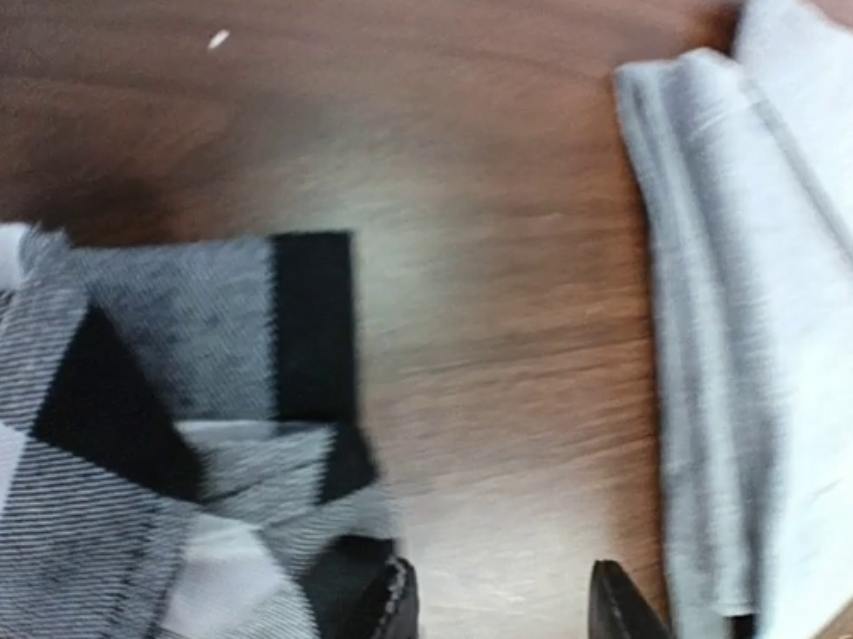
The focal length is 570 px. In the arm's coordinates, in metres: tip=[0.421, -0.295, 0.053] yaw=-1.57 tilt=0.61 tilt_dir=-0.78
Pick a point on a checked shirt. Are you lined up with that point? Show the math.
Checked shirt: at (92, 460)
Spot straight below the gripper: (419, 501)
Error right in the picture ≈ -0.067 m
Error up in the picture ≈ 0.026 m
Picture right, in the arm's axes = (cos(yaw), sin(yaw)) = (cos(-1.57), sin(-1.57)) = (0.001, -1.000)
Picture up, in the arm's axes = (-sin(yaw), cos(yaw)) = (1.000, 0.001)
Move = error right × picture right + error up × picture up = -0.067 × (0.001, -1.000) + 0.026 × (1.000, 0.001) = (0.026, 0.067) m
Goal = tip + move = (0.421, -0.295) + (0.026, 0.067) = (0.447, -0.228) m
Length of the move = √(0.026² + 0.067²) = 0.072 m
Lined up (within 0.02 m)? 0.072 ≥ 0.02, so no
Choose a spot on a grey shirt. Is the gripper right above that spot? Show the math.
Grey shirt: at (807, 326)
Spot straight below the gripper: (419, 501)
Error right in the picture ≈ 0.104 m
Error up in the picture ≈ 0.043 m
Picture right, in the arm's axes = (cos(yaw), sin(yaw)) = (cos(-1.57), sin(-1.57)) = (0.001, -1.000)
Picture up, in the arm's axes = (-sin(yaw), cos(yaw)) = (1.000, 0.001)
Move = error right × picture right + error up × picture up = 0.104 × (0.001, -1.000) + 0.043 × (1.000, 0.001) = (0.043, -0.104) m
Goal = tip + move = (0.421, -0.295) + (0.043, -0.104) = (0.464, -0.399) m
Length of the move = √(0.043² + (-0.104)²) = 0.113 m
Lined up (within 0.02 m)? 0.113 ≥ 0.02, so no
